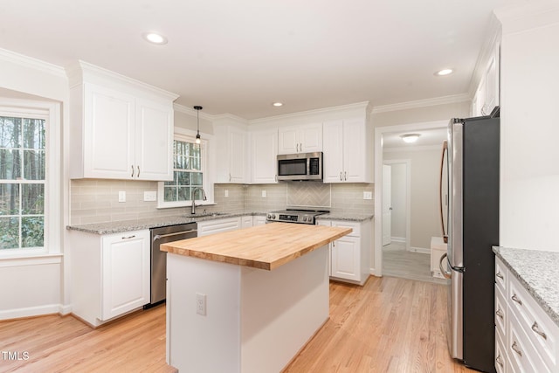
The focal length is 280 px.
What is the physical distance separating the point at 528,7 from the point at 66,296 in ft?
14.8

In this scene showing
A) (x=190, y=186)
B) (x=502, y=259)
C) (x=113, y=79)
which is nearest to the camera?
(x=502, y=259)

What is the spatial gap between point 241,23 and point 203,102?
2.00m

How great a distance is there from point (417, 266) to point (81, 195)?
4852 mm

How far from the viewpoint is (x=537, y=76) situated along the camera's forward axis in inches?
72.9

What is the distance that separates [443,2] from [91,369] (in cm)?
342

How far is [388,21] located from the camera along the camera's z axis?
2.00 meters

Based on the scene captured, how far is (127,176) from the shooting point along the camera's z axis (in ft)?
10.1

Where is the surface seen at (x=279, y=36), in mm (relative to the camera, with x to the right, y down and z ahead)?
(3, -1156, 2189)

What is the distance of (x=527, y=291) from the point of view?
1.26 metres

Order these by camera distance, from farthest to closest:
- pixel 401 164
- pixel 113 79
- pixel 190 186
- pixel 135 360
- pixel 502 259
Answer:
pixel 401 164, pixel 190 186, pixel 113 79, pixel 135 360, pixel 502 259

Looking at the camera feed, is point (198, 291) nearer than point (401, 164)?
Yes

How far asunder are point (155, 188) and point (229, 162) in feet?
4.20

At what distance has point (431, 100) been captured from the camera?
3.71 m

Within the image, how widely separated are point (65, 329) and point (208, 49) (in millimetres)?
2799

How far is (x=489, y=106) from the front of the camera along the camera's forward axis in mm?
2254

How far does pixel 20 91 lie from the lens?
8.44 ft

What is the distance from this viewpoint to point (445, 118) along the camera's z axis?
3674mm

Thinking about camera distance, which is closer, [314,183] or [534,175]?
[534,175]

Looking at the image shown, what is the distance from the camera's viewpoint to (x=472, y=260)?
1.99 metres

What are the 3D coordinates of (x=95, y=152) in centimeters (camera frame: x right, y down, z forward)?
(-181, -33, 279)

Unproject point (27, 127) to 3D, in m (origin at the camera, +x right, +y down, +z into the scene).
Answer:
(-2.54, -0.59, 2.87)

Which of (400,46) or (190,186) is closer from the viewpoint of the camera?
(400,46)
